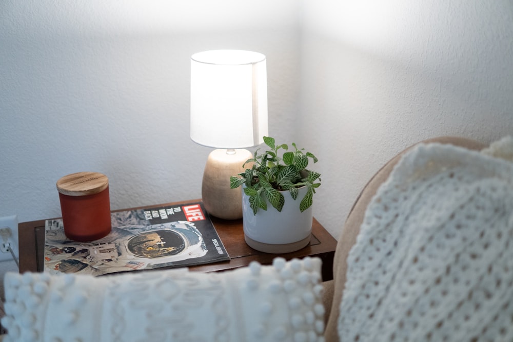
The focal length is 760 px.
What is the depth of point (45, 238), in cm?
146.3
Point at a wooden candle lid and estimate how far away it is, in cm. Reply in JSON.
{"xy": [82, 183], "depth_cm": 144.2}
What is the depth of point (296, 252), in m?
1.423
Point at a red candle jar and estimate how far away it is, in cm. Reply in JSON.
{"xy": [85, 205], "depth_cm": 143.0}
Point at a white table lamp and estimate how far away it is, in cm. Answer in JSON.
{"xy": [227, 120], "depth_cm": 142.1}
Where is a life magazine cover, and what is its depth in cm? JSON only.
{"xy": [138, 242], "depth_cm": 145.5}
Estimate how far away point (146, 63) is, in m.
1.622
